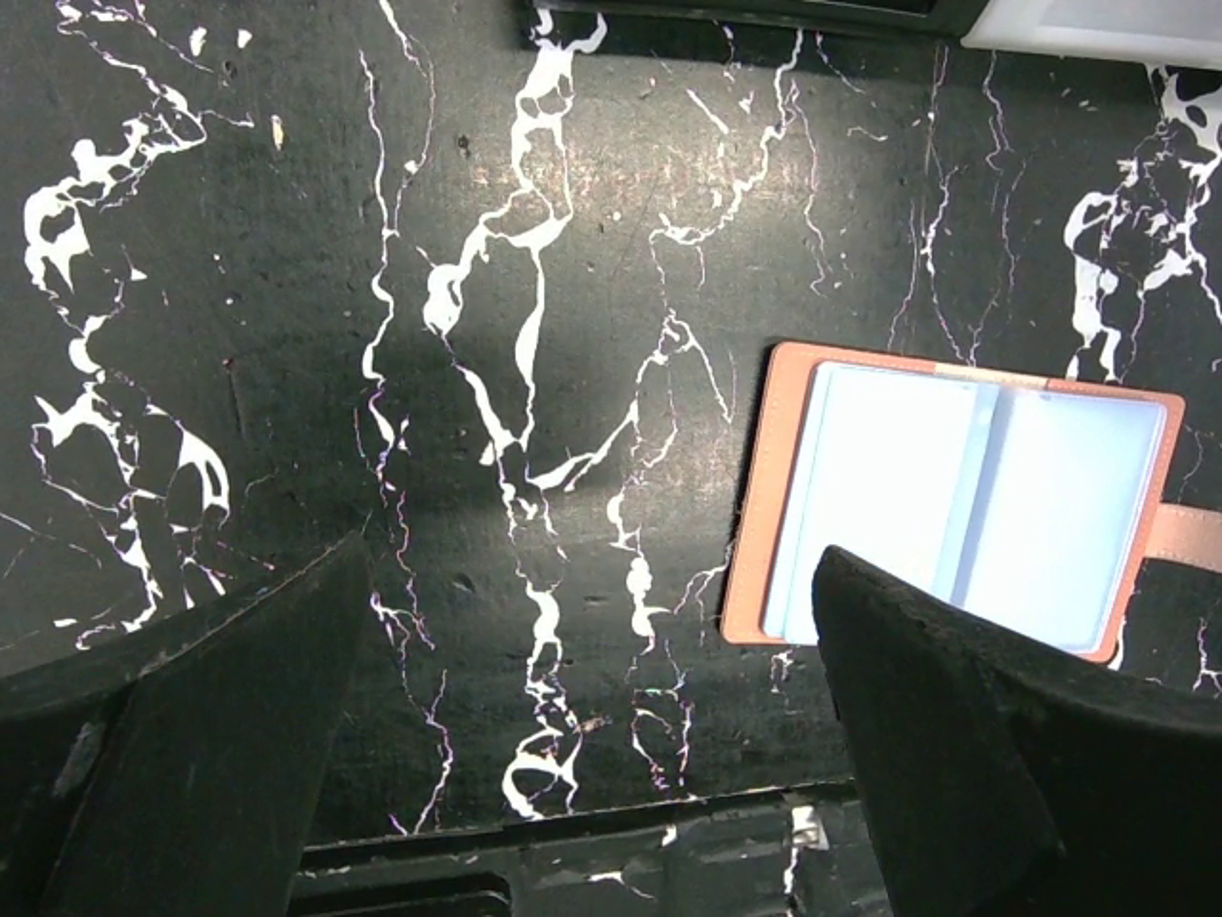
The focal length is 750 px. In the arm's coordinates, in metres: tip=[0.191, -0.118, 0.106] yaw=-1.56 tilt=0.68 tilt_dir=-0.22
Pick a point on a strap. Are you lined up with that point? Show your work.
Strap: pixel (1186, 535)
Where the gripper would land if lowered vertically: (542, 461)
Error right in the image ≈ 0.240 m
Error up in the image ≈ -0.036 m
Image right, in the arm's axes = (cos(yaw), sin(yaw)) = (cos(-1.56), sin(-1.56)) = (0.011, -1.000)
Image up, in the arm's axes = (-sin(yaw), cos(yaw)) = (1.000, 0.011)
Move = error right · image right + error up · image up = 0.240 · (0.011, -1.000) + (-0.036) · (1.000, 0.011) = (-0.033, -0.240) m
Target = tip + move = (0.191, -0.118) + (-0.033, -0.240) = (0.158, -0.358) m
Length of the move = √((-0.033)² + (-0.240)²) = 0.242 m
Lined up (within 0.02 m)? 0.242 ≥ 0.02, so no
